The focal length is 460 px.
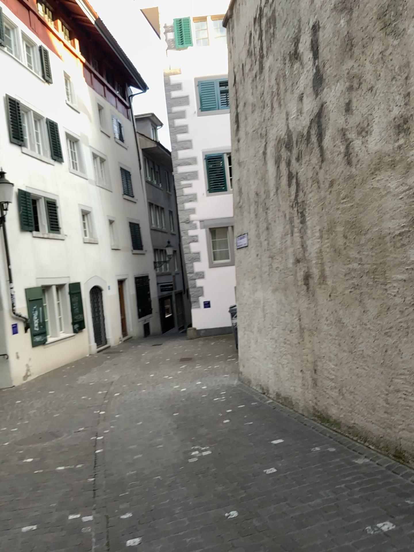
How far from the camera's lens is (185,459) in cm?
461

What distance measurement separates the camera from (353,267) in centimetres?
424

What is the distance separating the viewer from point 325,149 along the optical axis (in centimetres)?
458

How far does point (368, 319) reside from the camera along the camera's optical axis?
13.3 feet

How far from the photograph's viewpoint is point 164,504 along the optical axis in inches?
142

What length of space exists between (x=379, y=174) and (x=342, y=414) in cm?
243

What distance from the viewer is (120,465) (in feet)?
15.4

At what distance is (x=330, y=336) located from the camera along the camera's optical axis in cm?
490

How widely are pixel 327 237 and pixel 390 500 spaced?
8.18 feet

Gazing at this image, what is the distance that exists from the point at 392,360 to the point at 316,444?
1.27 meters

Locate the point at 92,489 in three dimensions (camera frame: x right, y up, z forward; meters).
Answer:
(-1.01, -1.96, 4.13)

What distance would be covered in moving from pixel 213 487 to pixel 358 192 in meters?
2.77

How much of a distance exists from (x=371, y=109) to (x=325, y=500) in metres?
2.98

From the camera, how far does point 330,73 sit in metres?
4.38

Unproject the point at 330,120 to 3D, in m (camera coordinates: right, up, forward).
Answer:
(1.18, 1.43, 4.43)

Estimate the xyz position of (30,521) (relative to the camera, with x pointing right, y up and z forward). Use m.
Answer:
(-1.35, -1.94, 3.56)

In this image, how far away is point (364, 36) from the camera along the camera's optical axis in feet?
12.5
